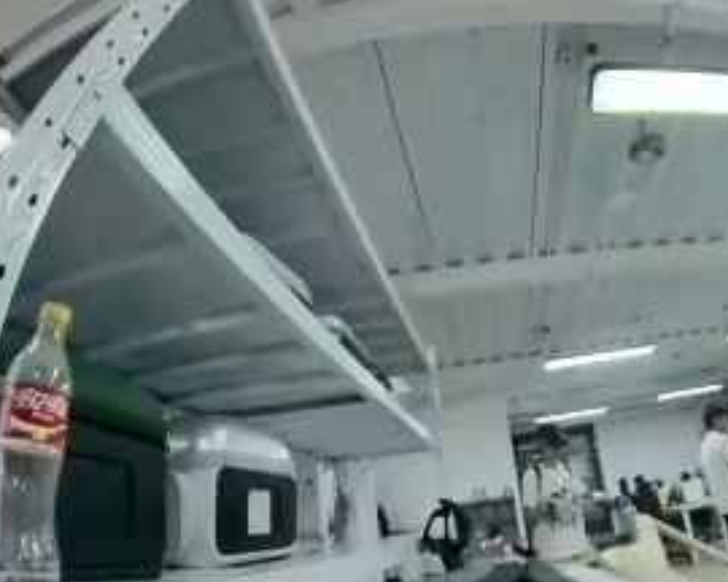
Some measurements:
- the point at column 362, row 246 depth: 4.0 ft
- the silver appliance at column 238, row 494/the point at column 527, row 127 farther from lens: The point at column 527, row 127
- dist the point at column 362, row 246 to the point at column 502, row 421: 14.8 ft
- range to the point at column 710, row 327: 11.3 ft
- the point at column 691, row 249 observed depth: 8.2 ft
- more distant of the point at column 502, row 421 / the point at column 564, row 297: The point at column 502, row 421
- d(the silver appliance at column 238, row 494, the point at column 527, row 127): 6.7 ft
- measured depth of the point at column 686, row 392: 11.9 ft
